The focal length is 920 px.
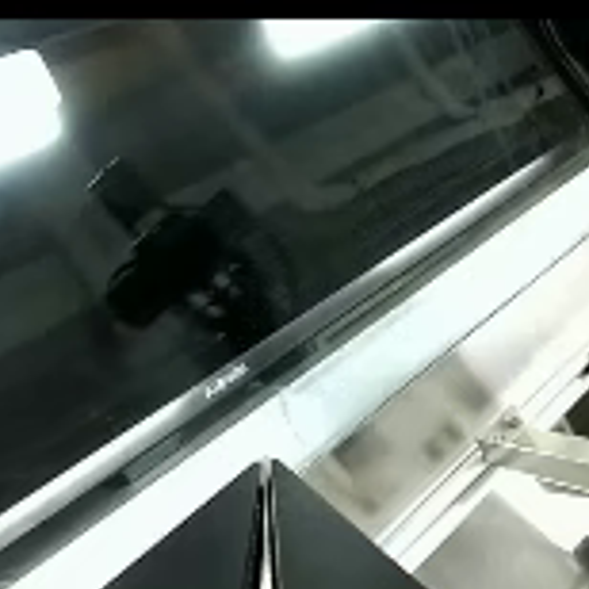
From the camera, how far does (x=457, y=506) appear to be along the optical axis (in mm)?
492

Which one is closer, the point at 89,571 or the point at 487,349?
the point at 89,571

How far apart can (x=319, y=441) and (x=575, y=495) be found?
0.203 m

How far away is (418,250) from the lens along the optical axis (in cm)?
54.7

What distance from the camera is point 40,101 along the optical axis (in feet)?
1.326

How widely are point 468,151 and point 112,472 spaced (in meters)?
0.324

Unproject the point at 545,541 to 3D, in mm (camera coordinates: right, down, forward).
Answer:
(152, 150, 554)

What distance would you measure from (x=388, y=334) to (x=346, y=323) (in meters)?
0.027

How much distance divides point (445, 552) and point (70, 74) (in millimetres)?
312

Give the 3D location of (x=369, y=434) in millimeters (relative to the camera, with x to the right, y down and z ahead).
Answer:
(40, 74, 487)

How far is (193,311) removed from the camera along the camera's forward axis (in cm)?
44.5

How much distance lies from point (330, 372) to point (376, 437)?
0.150 ft

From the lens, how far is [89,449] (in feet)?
1.295

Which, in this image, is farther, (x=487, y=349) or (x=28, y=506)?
(x=487, y=349)

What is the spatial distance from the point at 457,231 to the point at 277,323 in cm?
15.3

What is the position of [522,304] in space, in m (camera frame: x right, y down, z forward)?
(0.143, 0.006, 0.586)

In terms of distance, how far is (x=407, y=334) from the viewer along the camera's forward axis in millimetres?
517

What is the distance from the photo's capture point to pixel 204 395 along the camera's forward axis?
43.8cm

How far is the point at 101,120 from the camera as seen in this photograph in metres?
0.430

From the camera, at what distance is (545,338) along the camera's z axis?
59.2 cm
